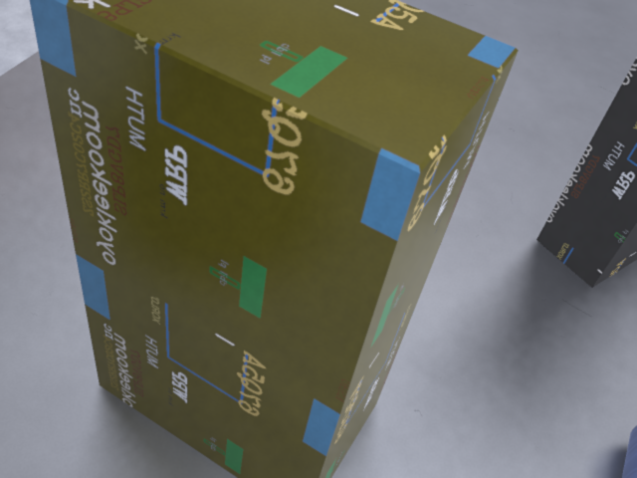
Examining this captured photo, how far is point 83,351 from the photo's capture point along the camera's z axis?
27.0 centimetres

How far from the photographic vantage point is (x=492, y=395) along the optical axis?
0.283 metres

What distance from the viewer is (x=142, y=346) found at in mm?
218

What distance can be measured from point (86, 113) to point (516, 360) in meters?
0.219

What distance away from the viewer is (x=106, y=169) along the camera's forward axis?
16.8 centimetres

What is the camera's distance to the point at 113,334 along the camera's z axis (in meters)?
0.224

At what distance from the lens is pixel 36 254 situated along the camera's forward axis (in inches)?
11.85

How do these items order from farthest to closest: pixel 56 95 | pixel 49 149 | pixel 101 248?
pixel 49 149 → pixel 101 248 → pixel 56 95

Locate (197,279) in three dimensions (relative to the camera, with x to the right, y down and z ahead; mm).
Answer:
(-32, 11, 176)

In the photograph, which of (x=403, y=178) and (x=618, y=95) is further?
(x=618, y=95)

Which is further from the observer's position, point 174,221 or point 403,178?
point 174,221

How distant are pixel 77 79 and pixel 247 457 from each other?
0.138 metres

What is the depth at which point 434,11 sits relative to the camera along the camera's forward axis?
20.88 inches

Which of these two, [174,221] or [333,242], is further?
[174,221]

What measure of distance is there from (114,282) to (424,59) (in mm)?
116

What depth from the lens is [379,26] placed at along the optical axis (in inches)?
5.96

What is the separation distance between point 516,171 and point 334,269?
282 mm

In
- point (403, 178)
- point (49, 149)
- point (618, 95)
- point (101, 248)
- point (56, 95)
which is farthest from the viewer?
point (49, 149)

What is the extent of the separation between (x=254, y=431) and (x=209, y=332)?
4.3 centimetres

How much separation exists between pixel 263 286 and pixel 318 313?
0.052ft

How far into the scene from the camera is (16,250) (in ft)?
0.987

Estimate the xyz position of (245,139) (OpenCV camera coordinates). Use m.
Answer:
(-0.015, -0.020, 0.135)

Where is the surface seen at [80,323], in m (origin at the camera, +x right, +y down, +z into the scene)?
(-0.101, 0.036, 0.279)
